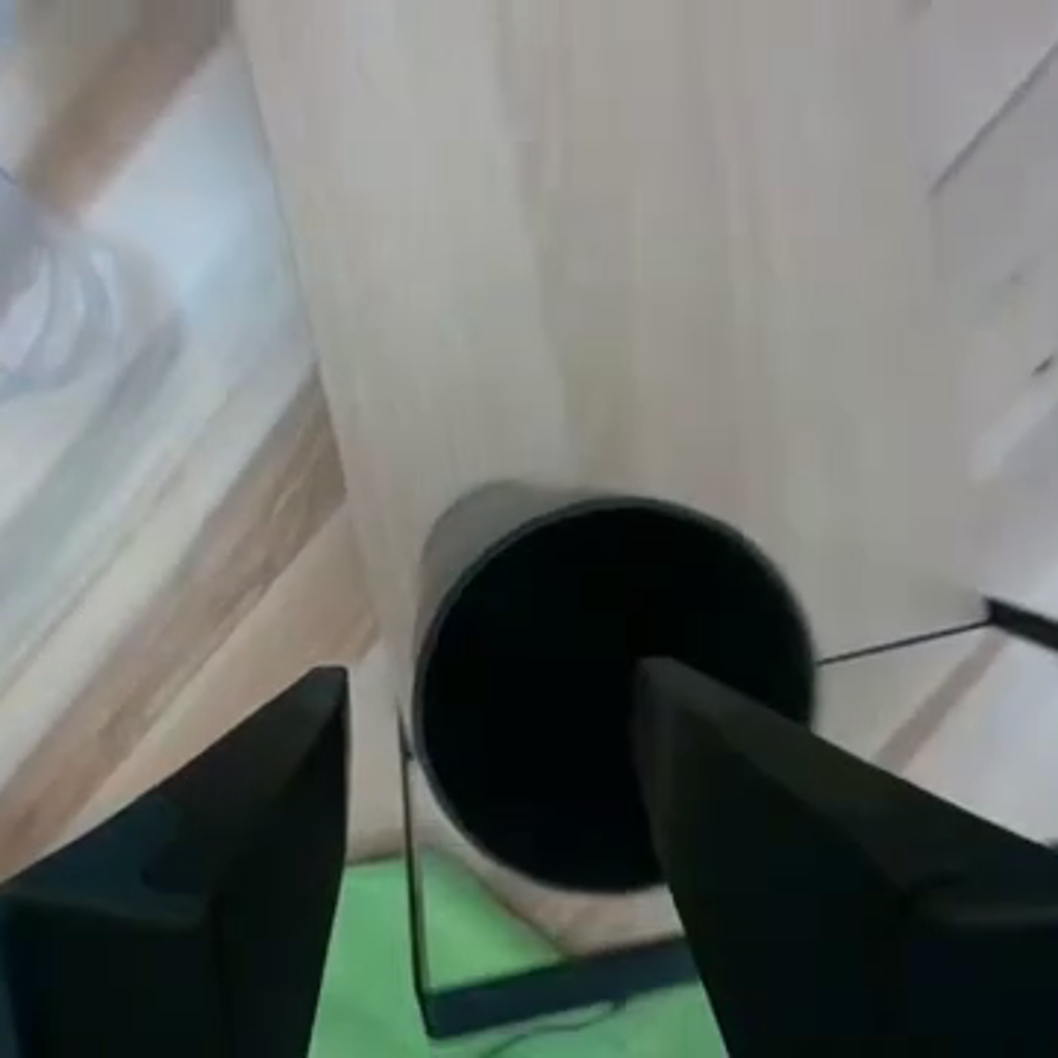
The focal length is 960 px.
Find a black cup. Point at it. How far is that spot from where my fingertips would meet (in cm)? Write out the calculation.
Where the fingertips would meet: at (488, 705), depth ~ 11.0 cm
Black cup: at (577, 583), depth ~ 19.5 cm
Forward = object depth - fingertip depth = 19.5 - 11.0 = 8.5 cm
Right of the fingertips ~ 2.6 cm
Down from the fingertips ~ -1.0 cm
Distance = sqrt(forward**2 + right**2 + down**2) = sqrt(8.5**2 + 2.6**2 + (-1.0)**2) = 8.9 cm
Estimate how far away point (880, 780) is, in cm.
7.5
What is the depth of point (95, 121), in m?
0.321
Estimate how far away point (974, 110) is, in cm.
33.2
